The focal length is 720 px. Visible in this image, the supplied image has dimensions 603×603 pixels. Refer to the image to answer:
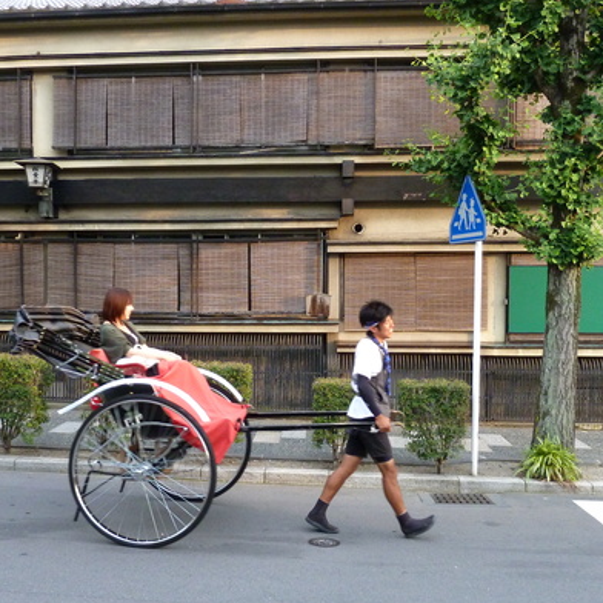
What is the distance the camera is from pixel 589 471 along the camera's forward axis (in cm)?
843

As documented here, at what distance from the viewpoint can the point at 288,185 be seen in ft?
39.7

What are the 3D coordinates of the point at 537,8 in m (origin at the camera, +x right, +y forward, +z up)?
(2.54, 7.91, 3.15)

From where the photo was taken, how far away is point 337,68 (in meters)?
12.2

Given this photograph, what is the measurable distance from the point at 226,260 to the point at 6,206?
417 centimetres

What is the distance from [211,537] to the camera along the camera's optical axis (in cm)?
583

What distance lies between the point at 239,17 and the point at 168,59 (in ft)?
4.55

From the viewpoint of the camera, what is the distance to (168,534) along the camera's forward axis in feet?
19.2

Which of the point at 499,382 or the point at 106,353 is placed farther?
the point at 499,382

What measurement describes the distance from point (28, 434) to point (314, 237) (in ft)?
18.4

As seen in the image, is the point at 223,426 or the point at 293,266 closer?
the point at 223,426

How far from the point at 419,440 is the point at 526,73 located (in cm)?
430

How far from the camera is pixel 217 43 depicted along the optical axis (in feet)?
40.5

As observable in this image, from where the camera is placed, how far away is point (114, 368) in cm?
601

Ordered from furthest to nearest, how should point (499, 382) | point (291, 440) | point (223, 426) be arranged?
point (499, 382), point (291, 440), point (223, 426)

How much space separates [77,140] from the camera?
12.5 meters

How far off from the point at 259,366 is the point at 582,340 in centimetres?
535

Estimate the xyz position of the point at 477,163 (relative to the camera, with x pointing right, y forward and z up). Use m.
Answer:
(1.96, 8.12, 1.53)

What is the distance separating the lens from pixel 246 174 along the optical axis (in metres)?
12.3

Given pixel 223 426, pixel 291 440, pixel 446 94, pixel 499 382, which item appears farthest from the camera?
pixel 499 382

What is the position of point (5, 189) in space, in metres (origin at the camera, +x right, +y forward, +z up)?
(-5.25, 12.59, 1.98)

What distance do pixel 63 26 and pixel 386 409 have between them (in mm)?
10095
